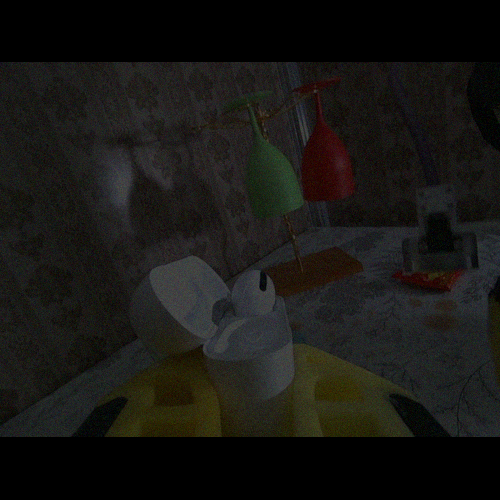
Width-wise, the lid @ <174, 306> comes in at 0.8 inches.
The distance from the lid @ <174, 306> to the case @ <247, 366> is 0.8 inches.
